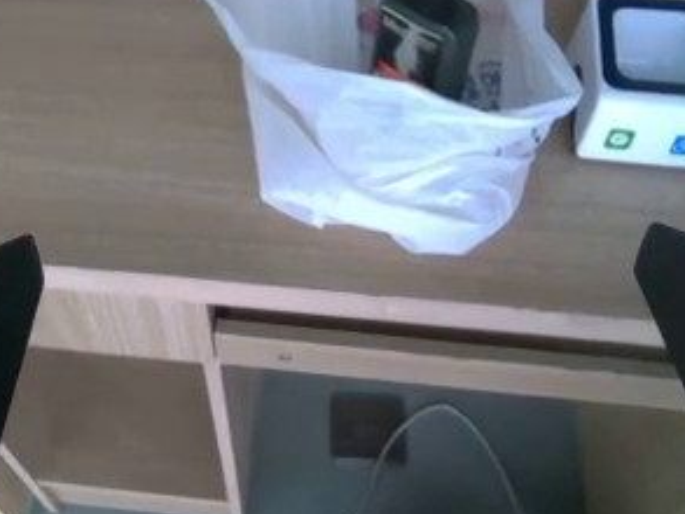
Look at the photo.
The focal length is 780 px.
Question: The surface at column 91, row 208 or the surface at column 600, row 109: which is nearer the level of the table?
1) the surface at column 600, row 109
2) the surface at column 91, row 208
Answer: 2

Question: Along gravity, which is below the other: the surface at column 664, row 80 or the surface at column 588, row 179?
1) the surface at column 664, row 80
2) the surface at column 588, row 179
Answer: 2

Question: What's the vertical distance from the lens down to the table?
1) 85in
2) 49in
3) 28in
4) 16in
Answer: 4

